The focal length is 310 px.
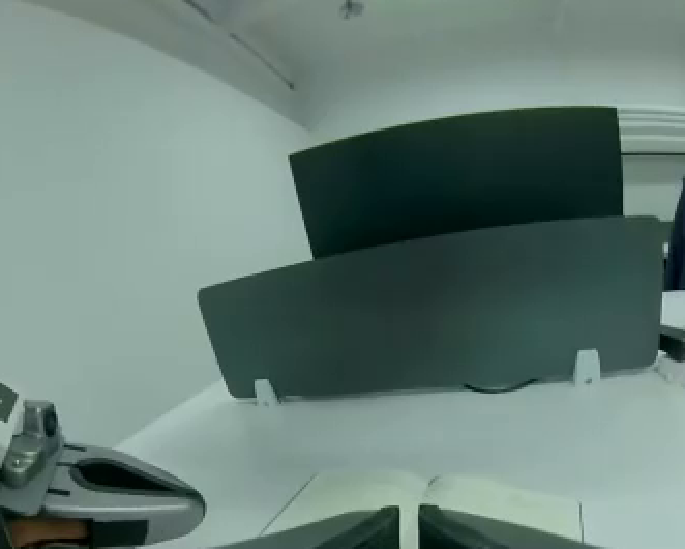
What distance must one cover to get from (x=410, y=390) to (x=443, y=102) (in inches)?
125.28

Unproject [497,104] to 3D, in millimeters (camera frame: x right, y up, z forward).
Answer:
(1376, 1691, 2717)

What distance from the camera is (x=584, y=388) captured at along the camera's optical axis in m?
0.358

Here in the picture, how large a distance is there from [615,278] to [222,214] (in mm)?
2042

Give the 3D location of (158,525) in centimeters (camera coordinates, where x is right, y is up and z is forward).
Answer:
(-12.2, -14.1, 14.3)

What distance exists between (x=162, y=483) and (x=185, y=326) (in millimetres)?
1485

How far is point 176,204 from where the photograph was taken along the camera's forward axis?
66.42 inches

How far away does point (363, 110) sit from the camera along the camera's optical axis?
3.269m

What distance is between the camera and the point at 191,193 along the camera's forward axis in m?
1.802

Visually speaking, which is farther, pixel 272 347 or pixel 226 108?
pixel 226 108

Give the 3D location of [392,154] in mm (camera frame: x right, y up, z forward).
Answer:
(82, 216, 562)

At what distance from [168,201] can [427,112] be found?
248.3 cm

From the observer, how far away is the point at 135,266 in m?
1.361

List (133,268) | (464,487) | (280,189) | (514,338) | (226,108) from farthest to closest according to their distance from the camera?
(280,189) > (226,108) > (133,268) > (514,338) > (464,487)

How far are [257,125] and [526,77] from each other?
2.446m

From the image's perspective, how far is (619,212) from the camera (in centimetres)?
45.0

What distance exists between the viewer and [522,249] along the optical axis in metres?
0.397

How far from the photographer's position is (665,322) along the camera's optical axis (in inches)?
19.03

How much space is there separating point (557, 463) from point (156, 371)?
150.1 centimetres

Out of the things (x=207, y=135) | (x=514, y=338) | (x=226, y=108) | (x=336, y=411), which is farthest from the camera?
(x=226, y=108)

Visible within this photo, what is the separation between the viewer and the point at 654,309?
320mm

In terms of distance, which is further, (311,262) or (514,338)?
(311,262)

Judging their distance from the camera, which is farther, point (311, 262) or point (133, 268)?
point (133, 268)
